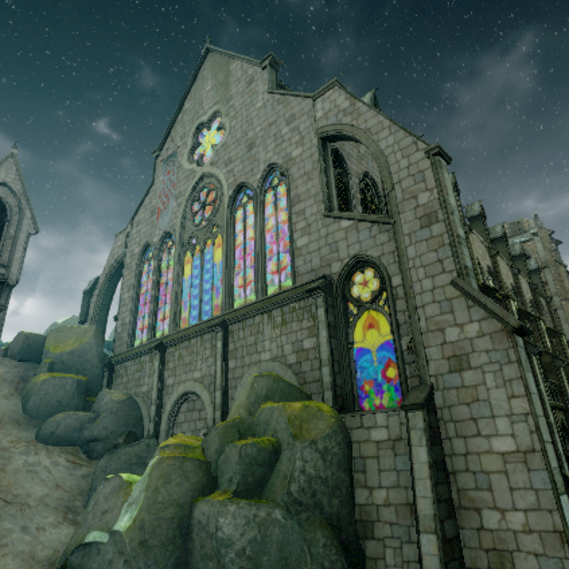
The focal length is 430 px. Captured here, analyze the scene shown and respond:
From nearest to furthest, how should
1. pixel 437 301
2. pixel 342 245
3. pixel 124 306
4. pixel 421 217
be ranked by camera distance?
pixel 437 301, pixel 421 217, pixel 342 245, pixel 124 306

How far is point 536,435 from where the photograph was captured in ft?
34.7

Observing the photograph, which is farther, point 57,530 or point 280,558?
point 57,530

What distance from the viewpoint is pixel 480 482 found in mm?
11201

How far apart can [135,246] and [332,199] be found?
16.2 meters

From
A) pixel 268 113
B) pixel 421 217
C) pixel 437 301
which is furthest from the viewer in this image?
pixel 268 113

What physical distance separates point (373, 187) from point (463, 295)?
11.6 metres

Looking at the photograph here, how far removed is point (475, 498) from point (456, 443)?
51.8 inches

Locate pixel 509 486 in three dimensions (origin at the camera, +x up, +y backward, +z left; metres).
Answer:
(-4.88, -10.76, -5.52)

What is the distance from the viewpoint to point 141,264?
27658 mm

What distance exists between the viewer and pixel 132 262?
1116 inches

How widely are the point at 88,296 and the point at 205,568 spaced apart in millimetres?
24051

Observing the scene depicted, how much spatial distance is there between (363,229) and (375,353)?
5.04 m

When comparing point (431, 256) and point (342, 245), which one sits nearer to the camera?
point (431, 256)

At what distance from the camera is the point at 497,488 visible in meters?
10.9

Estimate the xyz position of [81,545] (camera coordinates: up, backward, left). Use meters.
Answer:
(-7.51, -13.28, 5.88)

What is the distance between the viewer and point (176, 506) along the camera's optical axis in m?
12.6

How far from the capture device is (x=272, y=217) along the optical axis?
36.5m

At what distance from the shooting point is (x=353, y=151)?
2188 cm

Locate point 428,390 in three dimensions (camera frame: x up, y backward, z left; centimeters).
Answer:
(-294, -1228, -409)

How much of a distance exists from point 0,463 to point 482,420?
1705 cm

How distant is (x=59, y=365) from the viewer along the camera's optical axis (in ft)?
79.3

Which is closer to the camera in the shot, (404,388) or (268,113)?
(404,388)
